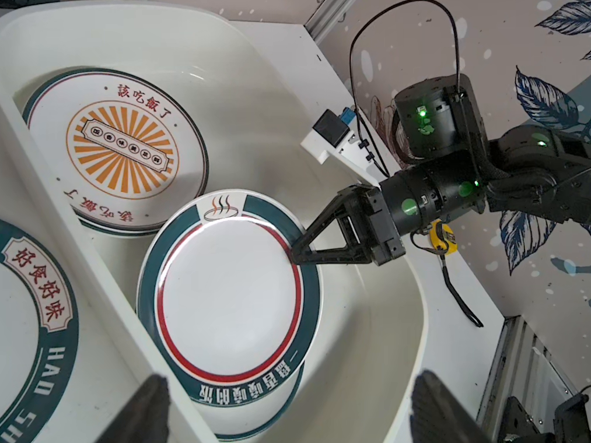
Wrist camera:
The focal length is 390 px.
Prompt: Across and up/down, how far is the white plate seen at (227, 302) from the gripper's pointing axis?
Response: left 0.058 m, then down 0.191 m

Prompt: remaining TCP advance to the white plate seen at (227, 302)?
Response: 0.218 m

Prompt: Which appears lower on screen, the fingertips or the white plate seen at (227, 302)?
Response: the fingertips

